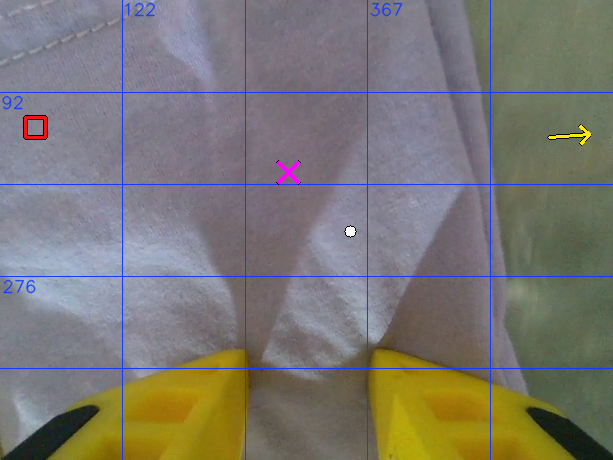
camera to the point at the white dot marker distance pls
0.081 metres.
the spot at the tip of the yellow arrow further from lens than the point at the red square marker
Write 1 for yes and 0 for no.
0
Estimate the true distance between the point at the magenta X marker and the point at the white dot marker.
0.018 metres.
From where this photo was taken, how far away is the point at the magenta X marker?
0.079 metres.
